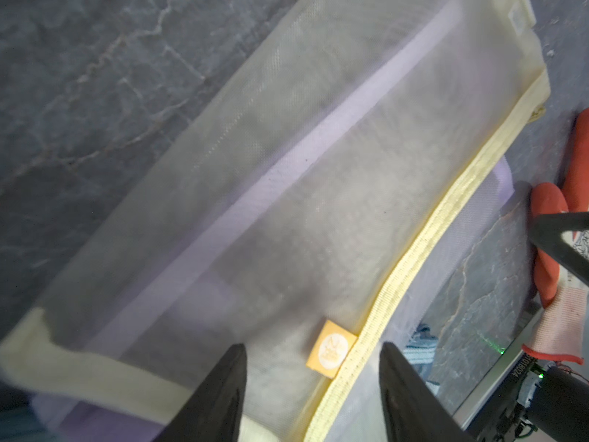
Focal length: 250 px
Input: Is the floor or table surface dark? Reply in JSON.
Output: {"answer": "yes"}
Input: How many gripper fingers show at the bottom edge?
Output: Two
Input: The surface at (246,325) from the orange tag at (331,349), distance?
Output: 2.0 in.
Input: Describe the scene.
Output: A see-through mesh pouch with a yellow zipper edge lies across a dark grey, marbled surface, with purple material showing around it. A small orange square with a pale round mark sits near the zipper, between two dark gripper fingers. At the right are some red-orange items, a dark pointed object and part of some equipment with wires.
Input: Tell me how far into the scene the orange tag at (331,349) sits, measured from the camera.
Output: 5.1 in.
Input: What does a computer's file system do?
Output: It organizes how files are stored, named and found on a storage device.
